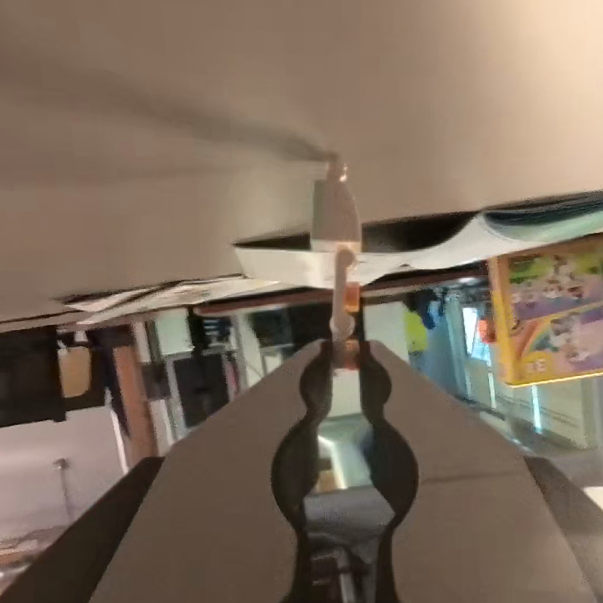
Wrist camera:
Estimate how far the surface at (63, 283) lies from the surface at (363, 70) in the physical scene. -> around 28.2 centimeters
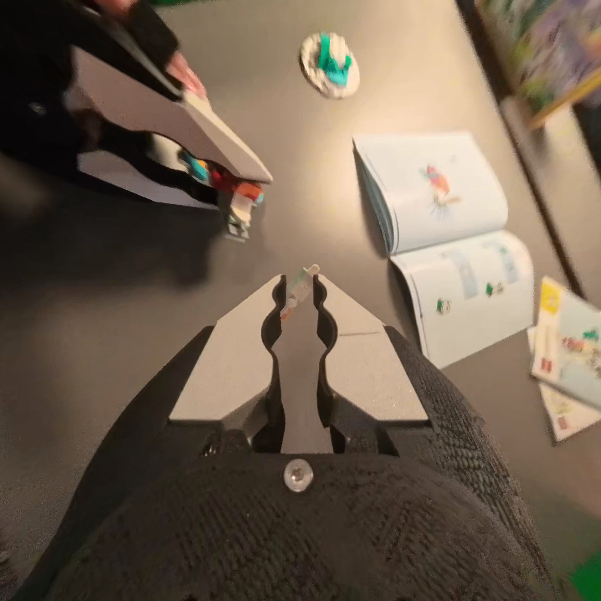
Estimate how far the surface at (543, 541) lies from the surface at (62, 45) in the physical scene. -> around 51.9 centimeters
